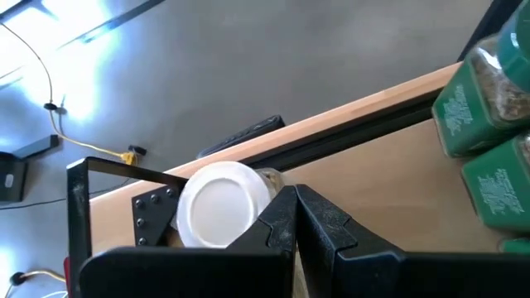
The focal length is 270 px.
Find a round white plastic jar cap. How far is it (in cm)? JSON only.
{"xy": [225, 197], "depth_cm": 11.2}
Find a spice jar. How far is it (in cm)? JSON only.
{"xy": [495, 174], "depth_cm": 13.3}
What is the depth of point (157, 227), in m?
0.27
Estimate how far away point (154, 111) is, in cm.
139.1
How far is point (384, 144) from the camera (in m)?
0.20
